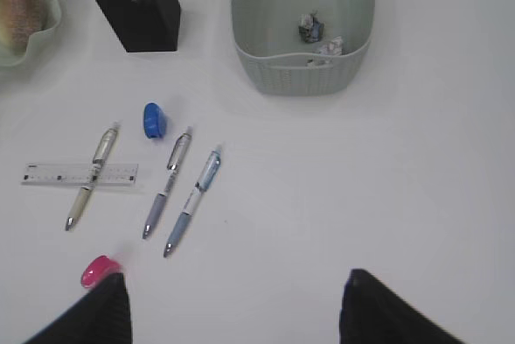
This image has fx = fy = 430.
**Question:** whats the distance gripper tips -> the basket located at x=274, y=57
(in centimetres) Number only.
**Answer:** 36.7

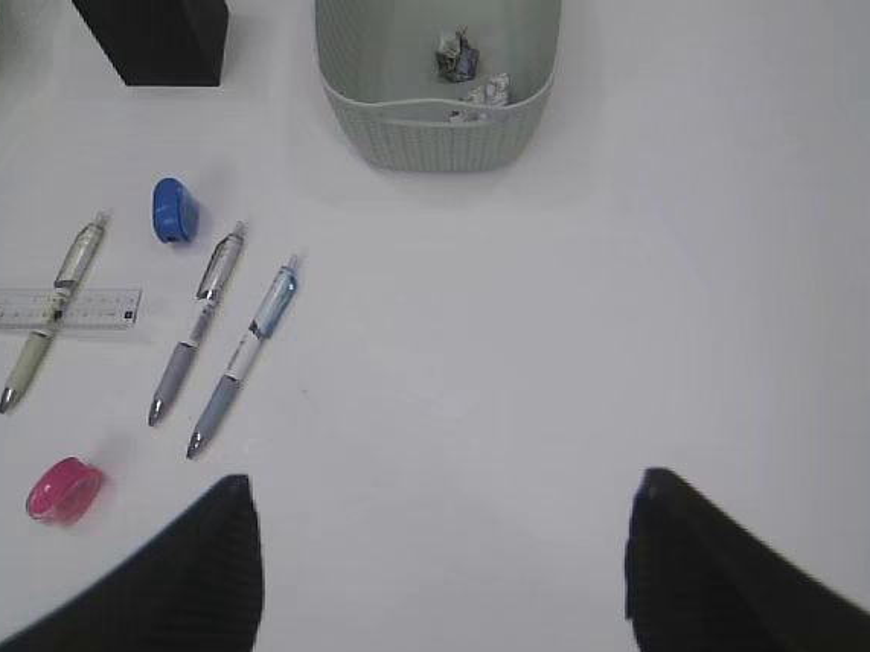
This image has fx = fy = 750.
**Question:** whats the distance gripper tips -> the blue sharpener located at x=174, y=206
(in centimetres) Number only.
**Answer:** 43.2

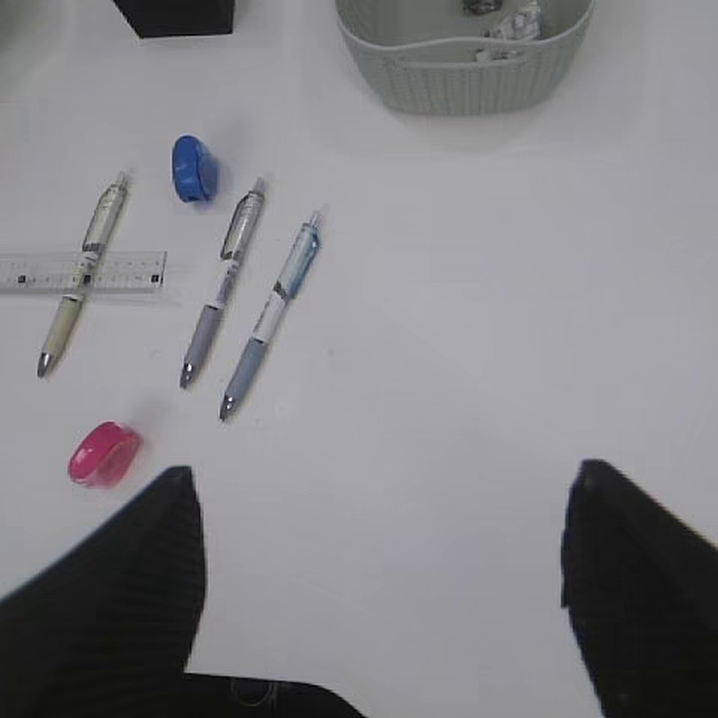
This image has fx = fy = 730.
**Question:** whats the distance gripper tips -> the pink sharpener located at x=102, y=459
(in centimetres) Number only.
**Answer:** 36.2

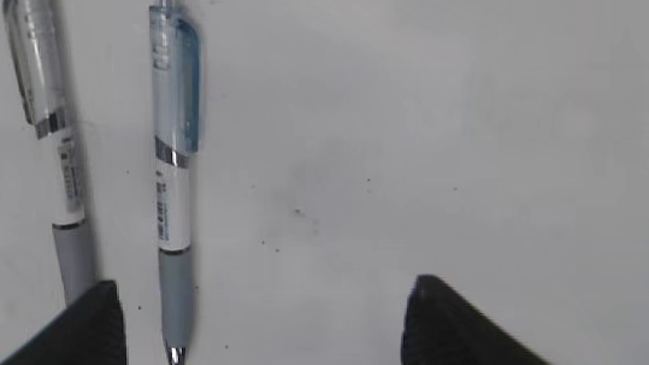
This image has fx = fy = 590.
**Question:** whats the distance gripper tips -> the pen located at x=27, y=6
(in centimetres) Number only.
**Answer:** 12.7

